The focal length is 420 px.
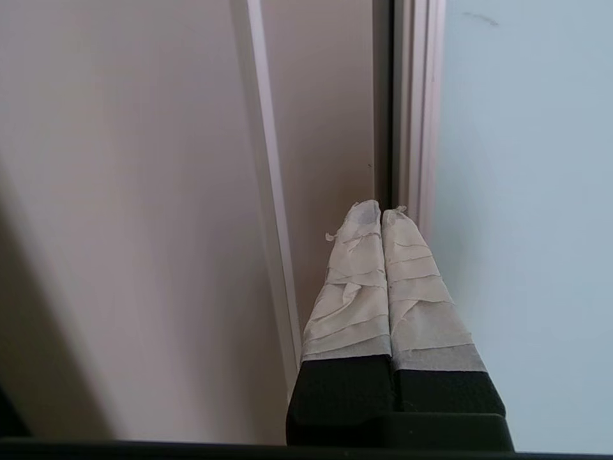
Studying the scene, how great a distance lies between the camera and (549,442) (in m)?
0.285

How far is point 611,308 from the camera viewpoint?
0.224 meters

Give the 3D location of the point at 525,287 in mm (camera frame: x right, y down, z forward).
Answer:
(127, 33, 231)

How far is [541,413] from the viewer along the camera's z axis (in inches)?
10.69

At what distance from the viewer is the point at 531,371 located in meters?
0.257

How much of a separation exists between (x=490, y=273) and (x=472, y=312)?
0.096 ft

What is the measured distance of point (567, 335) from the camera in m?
0.239

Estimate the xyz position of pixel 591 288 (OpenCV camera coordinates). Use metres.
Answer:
(0.161, 0.033, 0.221)

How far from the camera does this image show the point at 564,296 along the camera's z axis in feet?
0.748

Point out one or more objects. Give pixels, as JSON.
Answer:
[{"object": "post", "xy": [419, 111]}, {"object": "glass", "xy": [586, 223]}]

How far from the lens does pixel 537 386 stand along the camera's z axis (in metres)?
0.262

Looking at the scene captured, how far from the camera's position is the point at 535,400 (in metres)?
0.268
